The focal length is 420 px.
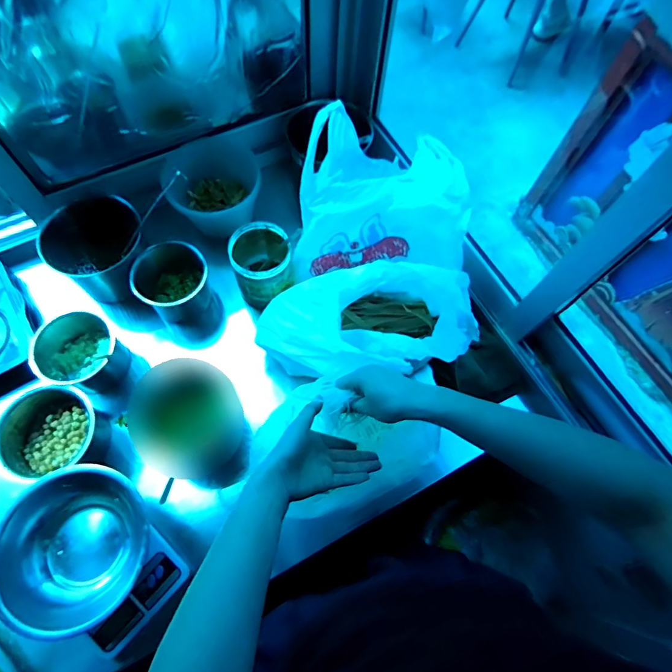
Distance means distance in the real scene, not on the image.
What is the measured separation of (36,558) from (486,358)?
2.266ft

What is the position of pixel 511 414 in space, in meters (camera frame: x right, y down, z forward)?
(0.166, 0.075, 0.400)

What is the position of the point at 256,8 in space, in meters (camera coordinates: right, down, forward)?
(-0.182, -0.744, 0.961)

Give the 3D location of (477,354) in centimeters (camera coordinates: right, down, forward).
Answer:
(23.0, 3.1, 69.1)

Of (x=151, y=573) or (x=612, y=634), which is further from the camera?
(x=612, y=634)

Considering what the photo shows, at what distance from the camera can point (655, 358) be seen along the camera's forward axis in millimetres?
1477

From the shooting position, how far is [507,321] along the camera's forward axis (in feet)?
2.27

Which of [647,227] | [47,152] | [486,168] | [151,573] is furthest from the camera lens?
[486,168]

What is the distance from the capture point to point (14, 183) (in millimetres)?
637

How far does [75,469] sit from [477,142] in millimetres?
1914

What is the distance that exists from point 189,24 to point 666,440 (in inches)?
73.07

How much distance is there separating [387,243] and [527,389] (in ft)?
1.06

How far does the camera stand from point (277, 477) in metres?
0.41

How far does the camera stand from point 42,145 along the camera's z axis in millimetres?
793

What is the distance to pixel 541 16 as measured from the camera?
221.3 centimetres

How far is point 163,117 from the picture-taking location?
0.76m

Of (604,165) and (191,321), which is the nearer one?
(191,321)

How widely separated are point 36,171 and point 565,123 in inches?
82.74

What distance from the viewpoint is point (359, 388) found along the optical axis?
1.552 feet

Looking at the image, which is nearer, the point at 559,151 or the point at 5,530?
the point at 5,530

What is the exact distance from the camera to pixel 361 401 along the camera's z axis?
18.76 inches

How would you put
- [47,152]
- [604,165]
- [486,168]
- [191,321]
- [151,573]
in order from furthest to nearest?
[486,168], [604,165], [47,152], [191,321], [151,573]

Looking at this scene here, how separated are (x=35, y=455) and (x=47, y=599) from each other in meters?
0.20
